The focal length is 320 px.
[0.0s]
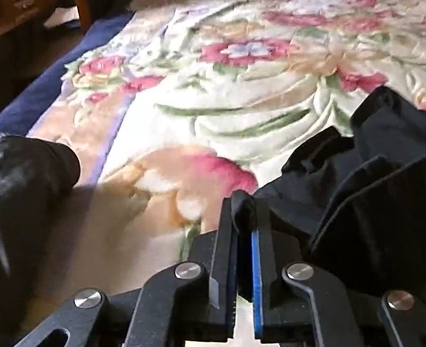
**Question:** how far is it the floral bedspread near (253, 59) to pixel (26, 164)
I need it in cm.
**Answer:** Roughly 44.2 cm.

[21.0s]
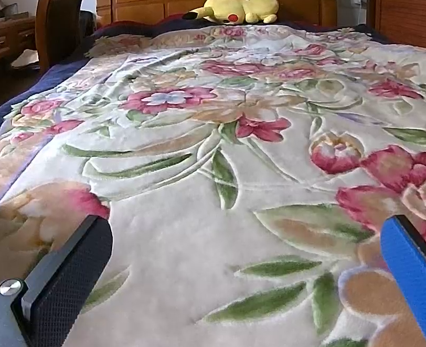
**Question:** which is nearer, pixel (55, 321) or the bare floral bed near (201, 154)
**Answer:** Pixel (55, 321).

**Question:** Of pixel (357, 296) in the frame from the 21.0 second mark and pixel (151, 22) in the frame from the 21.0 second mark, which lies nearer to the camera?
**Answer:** Pixel (357, 296) in the frame from the 21.0 second mark.

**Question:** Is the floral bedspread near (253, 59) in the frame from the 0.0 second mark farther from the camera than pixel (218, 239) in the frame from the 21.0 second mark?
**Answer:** Yes.

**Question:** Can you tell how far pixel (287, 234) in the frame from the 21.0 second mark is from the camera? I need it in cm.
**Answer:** Roughly 29.8 cm.

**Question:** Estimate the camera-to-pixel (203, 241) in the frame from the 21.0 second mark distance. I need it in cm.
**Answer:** Roughly 29.6 cm.

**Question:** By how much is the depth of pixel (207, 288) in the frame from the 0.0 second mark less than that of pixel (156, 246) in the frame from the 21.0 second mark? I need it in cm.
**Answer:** 21.2 cm.

